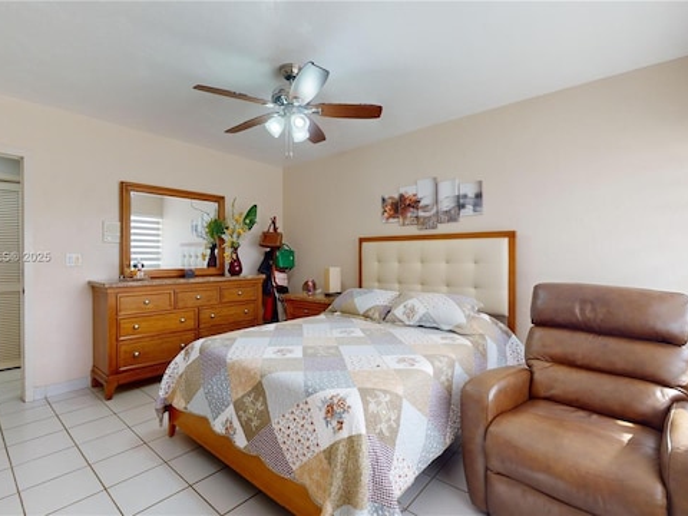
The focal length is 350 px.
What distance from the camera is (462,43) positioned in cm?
210

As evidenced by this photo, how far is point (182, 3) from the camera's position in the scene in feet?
5.60

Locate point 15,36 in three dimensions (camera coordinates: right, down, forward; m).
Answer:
(-1.91, -1.28, 1.92)

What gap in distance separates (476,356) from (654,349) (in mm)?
845

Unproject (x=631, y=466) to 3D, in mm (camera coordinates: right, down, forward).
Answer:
(1038, 758, 1336)

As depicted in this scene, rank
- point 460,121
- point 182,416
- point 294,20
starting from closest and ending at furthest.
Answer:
point 294,20, point 182,416, point 460,121

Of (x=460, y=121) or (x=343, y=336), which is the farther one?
(x=460, y=121)

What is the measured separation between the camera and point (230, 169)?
4.21 metres

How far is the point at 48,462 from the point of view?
198cm

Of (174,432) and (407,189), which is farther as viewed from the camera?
(407,189)

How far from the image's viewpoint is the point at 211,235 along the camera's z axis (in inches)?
155

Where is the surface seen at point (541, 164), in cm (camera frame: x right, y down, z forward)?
(154, -74, 285)

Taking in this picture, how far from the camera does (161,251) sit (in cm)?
359

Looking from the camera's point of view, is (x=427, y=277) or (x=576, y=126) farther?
(x=427, y=277)

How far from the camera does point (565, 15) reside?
1894mm

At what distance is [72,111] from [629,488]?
14.2 ft

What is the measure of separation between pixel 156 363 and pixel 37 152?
208 centimetres

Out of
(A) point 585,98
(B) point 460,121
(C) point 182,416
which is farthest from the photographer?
(B) point 460,121

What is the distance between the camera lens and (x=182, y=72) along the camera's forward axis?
2331mm

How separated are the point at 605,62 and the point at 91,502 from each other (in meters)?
3.91

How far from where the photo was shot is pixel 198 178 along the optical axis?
3.90m

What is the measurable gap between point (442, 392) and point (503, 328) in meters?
1.16

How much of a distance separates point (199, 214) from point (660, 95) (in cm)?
405
